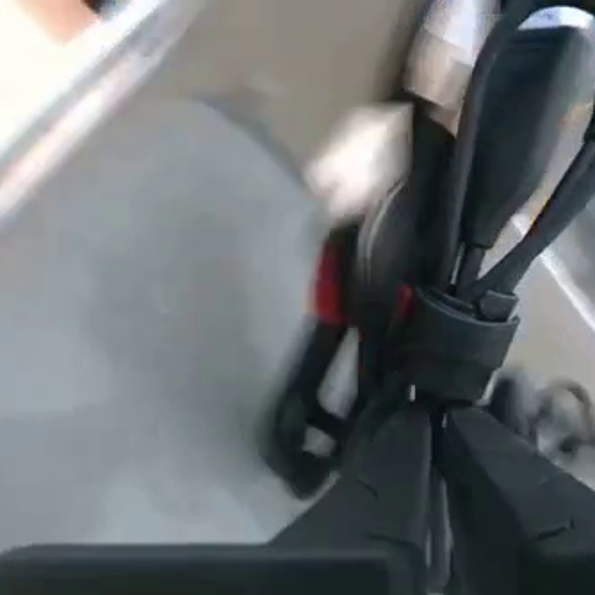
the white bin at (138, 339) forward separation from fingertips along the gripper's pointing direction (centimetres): 3
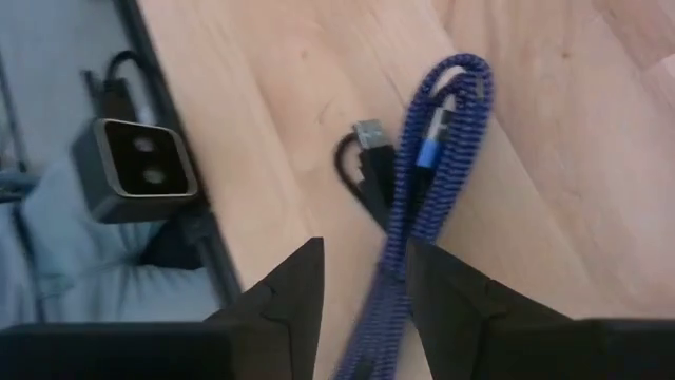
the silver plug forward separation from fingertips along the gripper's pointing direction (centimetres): 5
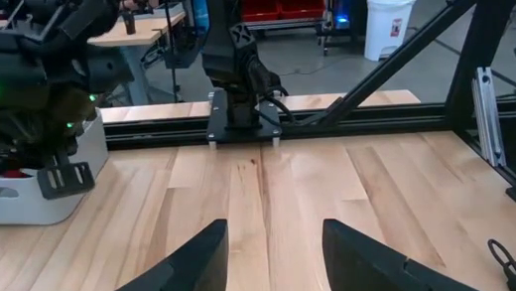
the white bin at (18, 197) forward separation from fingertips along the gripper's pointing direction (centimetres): 25
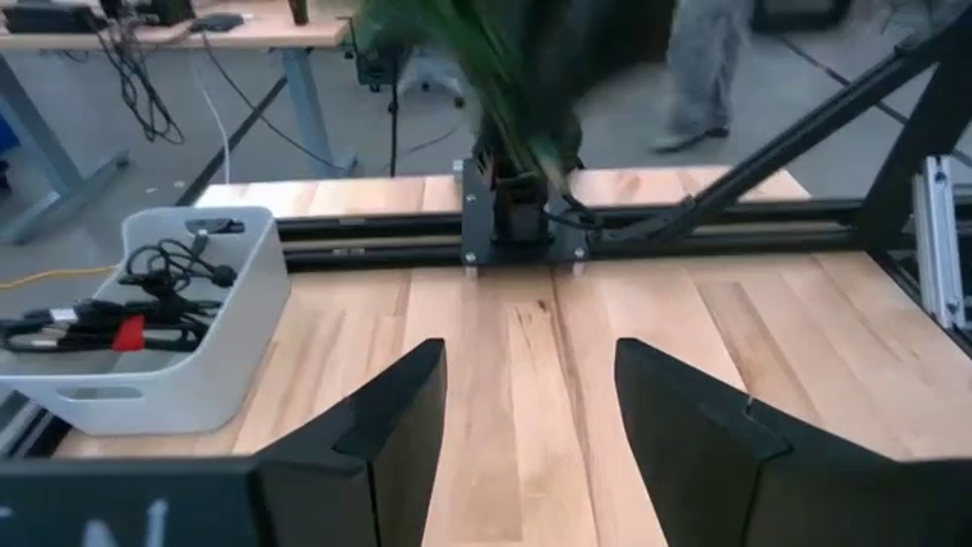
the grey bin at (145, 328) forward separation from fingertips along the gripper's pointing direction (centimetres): 26
